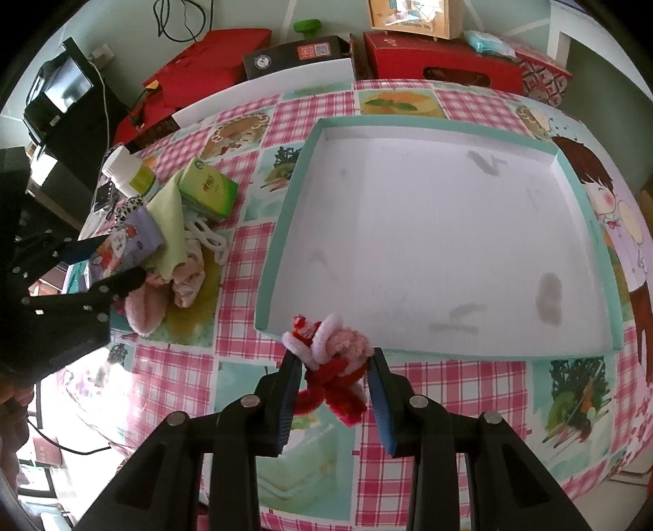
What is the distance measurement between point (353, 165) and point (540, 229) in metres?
0.20

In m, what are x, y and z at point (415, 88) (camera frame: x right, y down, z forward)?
(0.130, -0.308, 0.279)

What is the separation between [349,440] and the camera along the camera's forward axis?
5.70 inches

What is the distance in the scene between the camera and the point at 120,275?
0.458ft

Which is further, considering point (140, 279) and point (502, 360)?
point (140, 279)

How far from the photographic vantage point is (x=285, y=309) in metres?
0.19

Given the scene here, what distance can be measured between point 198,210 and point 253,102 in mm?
282

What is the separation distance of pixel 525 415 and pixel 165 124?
0.94 m

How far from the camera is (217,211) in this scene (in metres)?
0.22

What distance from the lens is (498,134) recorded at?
0.628 ft

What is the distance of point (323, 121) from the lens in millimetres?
232

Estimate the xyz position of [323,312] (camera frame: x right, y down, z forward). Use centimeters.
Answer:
(-0.6, 1.7, 18.1)

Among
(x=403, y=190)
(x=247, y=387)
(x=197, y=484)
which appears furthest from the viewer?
(x=403, y=190)

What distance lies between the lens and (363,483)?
12.9 centimetres

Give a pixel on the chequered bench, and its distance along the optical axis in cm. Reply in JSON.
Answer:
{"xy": [449, 384], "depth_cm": 14.6}

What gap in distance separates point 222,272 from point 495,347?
0.23 meters

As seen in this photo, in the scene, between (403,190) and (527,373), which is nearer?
(527,373)

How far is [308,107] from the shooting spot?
298 mm
